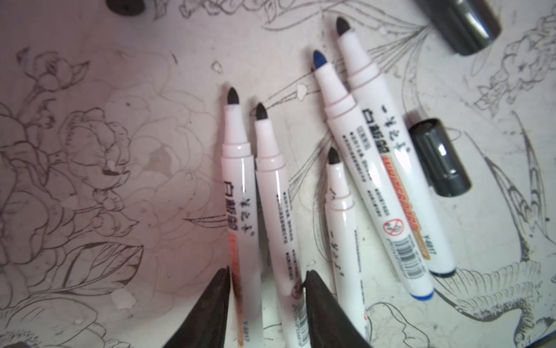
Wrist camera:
How far off is the spot at <71, 126> from whoever took this picture? Roughly is fine. Tell me briefly.
In camera coordinates, the spot at <71, 126> has a depth of 0.08 m.
distance from camera to the spot at <171, 64>? Roughly is fine. Tell me briefly.
From the lens, the spot at <171, 64> is about 0.08 m away.
What is the Euclidean distance between the spot at <127, 97> and the spot at <166, 161>? Roughly is fine. Tell me briefly.
The distance of the spot at <127, 97> from the spot at <166, 161> is about 0.03 m.
